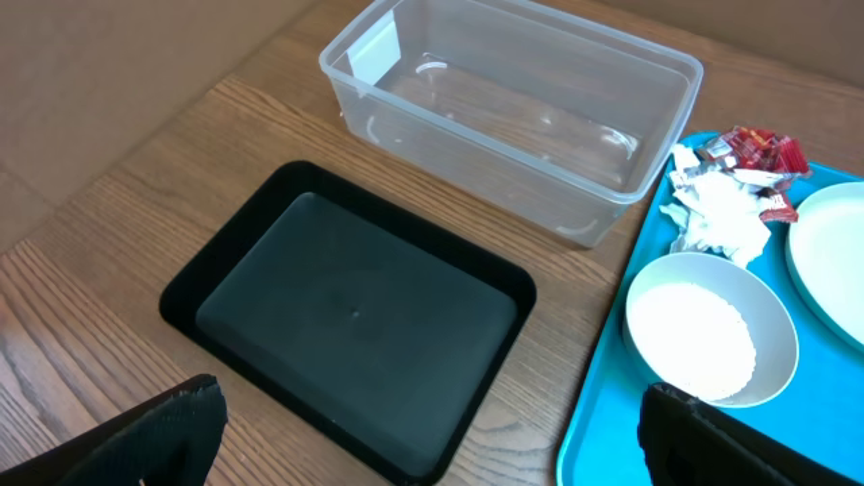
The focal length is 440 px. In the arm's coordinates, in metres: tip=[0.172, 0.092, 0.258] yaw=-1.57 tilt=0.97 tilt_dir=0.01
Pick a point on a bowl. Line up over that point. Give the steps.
Bowl: at (699, 269)
Where the gripper would land: (435, 465)
Gap right in the picture ≈ 0.219 m
Gap up in the picture ≈ 0.144 m
Picture right, in the arm's axes = (cos(yaw), sin(yaw)) = (cos(-1.57), sin(-1.57)) = (0.001, -1.000)
Picture up, in the arm's axes = (-sin(yaw), cos(yaw)) = (1.000, 0.001)
Move = gap right × picture right + gap up × picture up = 0.219 × (0.001, -1.000) + 0.144 × (1.000, 0.001) = (0.144, -0.219) m
Goal = tip + move = (0.172, 0.092) + (0.144, -0.219) = (0.316, -0.127) m
Length of the move = √(0.144² + (-0.219)²) = 0.262 m
Already lined up (within 0.02 m)? 0.262 ≥ 0.02, so no
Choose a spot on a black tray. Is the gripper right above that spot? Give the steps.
Black tray: at (361, 311)
Where the gripper would land: (435, 465)
Gap right in the picture ≈ -0.066 m
Gap up in the picture ≈ 0.123 m
Picture right, in the arm's axes = (cos(yaw), sin(yaw)) = (cos(-1.57), sin(-1.57)) = (0.001, -1.000)
Picture up, in the arm's axes = (-sin(yaw), cos(yaw)) = (1.000, 0.001)
Move = gap right × picture right + gap up × picture up = -0.066 × (0.001, -1.000) + 0.123 × (1.000, 0.001) = (0.123, 0.066) m
Goal = tip + move = (0.172, 0.092) + (0.123, 0.066) = (0.295, 0.158) m
Length of the move = √(0.123² + 0.066²) = 0.140 m
Lined up (within 0.02 m)? 0.140 ≥ 0.02, so no
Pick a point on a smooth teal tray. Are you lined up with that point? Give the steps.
Smooth teal tray: at (812, 419)
Where the gripper would land: (435, 465)
Gap right in the picture ≈ 0.288 m
Gap up in the picture ≈ 0.032 m
Picture right, in the arm's axes = (cos(yaw), sin(yaw)) = (cos(-1.57), sin(-1.57)) = (0.001, -1.000)
Picture up, in the arm's axes = (-sin(yaw), cos(yaw)) = (1.000, 0.001)
Move = gap right × picture right + gap up × picture up = 0.288 × (0.001, -1.000) + 0.032 × (1.000, 0.001) = (0.032, -0.288) m
Goal = tip + move = (0.172, 0.092) + (0.032, -0.288) = (0.204, -0.196) m
Length of the move = √(0.032² + (-0.288)²) = 0.290 m
Lined up (within 0.02 m)? 0.290 ≥ 0.02, so no
